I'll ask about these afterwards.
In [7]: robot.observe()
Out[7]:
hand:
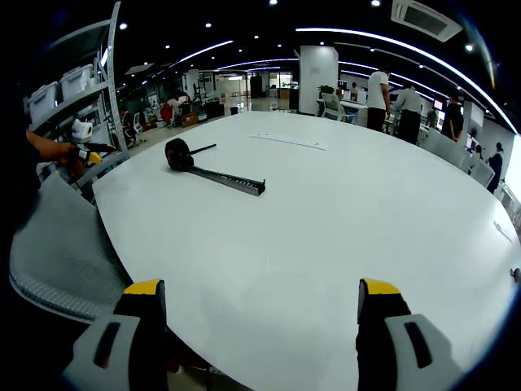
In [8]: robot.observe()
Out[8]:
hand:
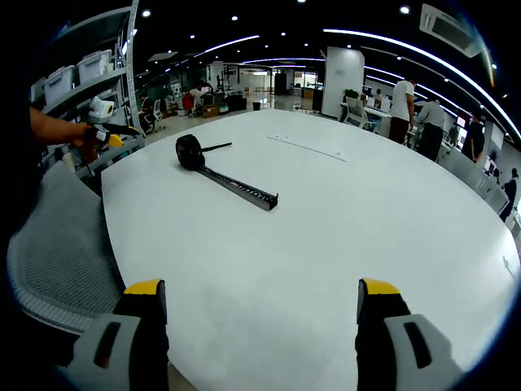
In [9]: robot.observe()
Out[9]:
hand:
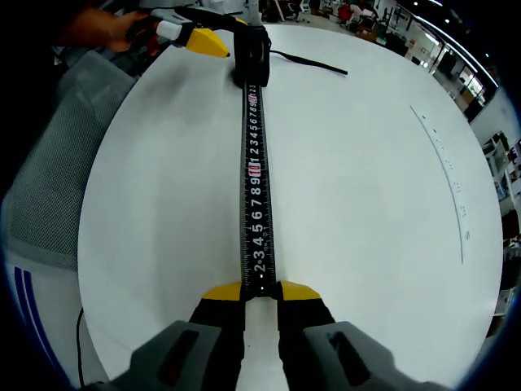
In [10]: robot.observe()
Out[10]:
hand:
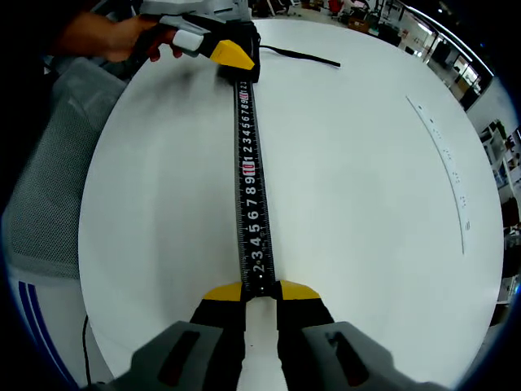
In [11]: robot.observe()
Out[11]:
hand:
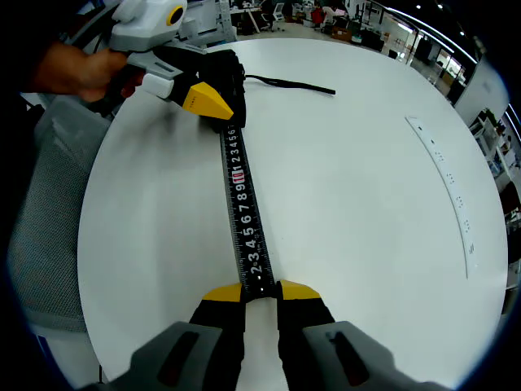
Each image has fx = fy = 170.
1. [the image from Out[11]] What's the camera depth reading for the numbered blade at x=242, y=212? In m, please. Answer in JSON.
{"answer_m": 0.13}
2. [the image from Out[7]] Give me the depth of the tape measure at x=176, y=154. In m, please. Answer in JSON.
{"answer_m": 0.40}
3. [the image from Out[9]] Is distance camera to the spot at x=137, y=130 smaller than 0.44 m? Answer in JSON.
{"answer": true}
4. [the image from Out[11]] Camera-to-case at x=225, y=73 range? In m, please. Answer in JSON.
{"answer_m": 0.13}
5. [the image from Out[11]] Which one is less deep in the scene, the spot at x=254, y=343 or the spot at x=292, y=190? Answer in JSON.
{"answer": "spot at x=254, y=343"}
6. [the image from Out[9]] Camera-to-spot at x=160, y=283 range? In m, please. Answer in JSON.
{"answer_m": 0.12}
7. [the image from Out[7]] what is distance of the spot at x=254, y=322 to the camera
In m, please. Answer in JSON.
{"answer_m": 0.15}
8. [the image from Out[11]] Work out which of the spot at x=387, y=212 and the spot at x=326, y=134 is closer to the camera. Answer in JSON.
{"answer": "spot at x=387, y=212"}
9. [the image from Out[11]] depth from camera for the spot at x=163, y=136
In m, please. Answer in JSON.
{"answer_m": 0.19}
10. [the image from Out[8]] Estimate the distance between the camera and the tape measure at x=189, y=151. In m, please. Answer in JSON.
{"answer_m": 0.39}
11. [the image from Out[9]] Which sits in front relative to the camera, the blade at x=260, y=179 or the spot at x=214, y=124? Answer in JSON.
{"answer": "blade at x=260, y=179"}
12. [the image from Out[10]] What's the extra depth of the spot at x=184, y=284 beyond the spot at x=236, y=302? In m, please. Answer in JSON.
{"answer_m": 0.04}
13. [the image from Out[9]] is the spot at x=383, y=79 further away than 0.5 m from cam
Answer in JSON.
{"answer": false}
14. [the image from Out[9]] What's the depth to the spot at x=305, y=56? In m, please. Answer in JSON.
{"answer_m": 0.23}
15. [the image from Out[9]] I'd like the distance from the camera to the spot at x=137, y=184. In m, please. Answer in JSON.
{"answer_m": 0.15}
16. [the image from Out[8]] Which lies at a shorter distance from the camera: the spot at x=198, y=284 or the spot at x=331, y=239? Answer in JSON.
{"answer": "spot at x=198, y=284"}
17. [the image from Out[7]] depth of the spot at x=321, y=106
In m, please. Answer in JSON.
{"answer_m": 2.88}
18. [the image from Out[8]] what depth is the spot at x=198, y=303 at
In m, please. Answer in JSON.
{"answer_m": 0.17}
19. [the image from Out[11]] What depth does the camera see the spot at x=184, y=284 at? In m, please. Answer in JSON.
{"answer_m": 0.12}
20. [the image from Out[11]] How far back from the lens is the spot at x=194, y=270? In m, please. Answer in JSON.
{"answer_m": 0.13}
